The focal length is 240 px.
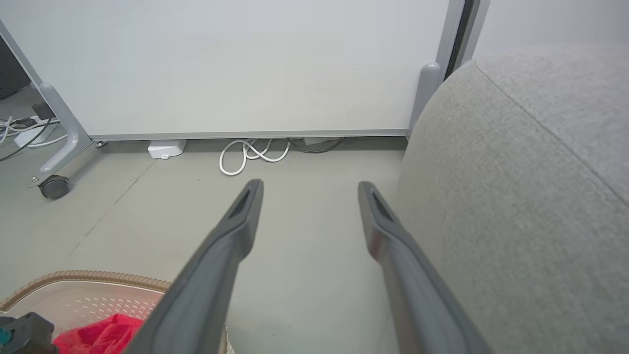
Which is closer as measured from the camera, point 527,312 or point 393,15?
point 527,312

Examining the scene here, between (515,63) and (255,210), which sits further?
(515,63)

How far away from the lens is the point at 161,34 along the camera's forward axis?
0.49 meters

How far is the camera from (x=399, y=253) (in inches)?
2.82

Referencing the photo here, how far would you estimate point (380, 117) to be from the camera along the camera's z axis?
591 mm

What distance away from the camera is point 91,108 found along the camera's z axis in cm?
63.1

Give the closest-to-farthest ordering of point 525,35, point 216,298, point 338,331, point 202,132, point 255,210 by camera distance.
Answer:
1. point 216,298
2. point 255,210
3. point 338,331
4. point 525,35
5. point 202,132

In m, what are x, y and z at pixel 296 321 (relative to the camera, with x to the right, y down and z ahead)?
(-0.024, 0.227, 0.373)

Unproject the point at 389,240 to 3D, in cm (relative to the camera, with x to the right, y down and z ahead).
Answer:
(2.5, 2.0, 7.6)

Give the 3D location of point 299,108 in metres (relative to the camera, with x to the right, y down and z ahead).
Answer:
(-0.031, -0.165, 0.591)

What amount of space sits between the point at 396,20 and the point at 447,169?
0.38m

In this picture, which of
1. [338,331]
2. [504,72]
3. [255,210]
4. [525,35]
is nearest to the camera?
[255,210]

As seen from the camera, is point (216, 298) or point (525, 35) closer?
point (216, 298)

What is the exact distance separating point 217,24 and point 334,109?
303mm

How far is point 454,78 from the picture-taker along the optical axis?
26.2cm

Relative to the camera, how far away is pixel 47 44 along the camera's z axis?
20.43 inches

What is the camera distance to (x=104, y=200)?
59.8 cm

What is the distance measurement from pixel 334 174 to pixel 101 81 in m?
0.62

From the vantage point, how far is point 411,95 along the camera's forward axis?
548 millimetres

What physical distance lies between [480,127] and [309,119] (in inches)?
17.99

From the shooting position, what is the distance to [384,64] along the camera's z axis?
0.51 metres

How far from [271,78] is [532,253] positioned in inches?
21.32

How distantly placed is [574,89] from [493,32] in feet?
1.34
